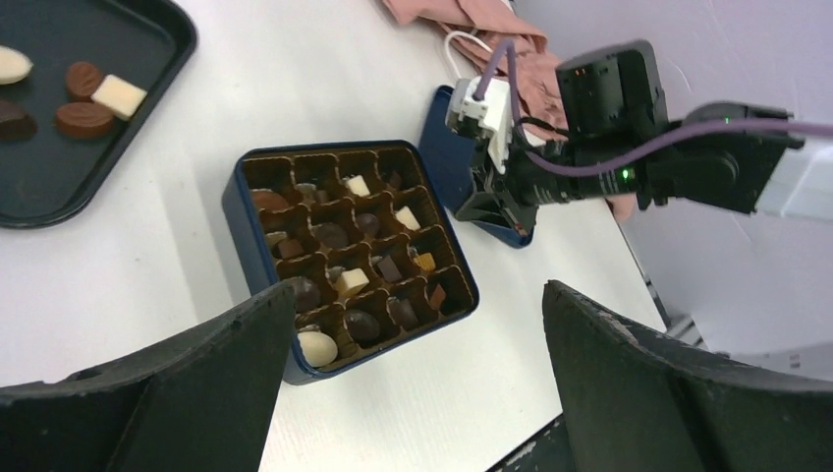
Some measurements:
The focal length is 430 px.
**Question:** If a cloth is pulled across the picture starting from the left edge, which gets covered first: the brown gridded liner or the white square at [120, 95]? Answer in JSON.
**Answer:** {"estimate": "the white square"}

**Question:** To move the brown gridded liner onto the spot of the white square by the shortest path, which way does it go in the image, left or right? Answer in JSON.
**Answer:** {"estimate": "left"}

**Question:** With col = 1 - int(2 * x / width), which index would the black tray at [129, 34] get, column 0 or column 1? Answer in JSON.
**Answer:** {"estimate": "column 1"}

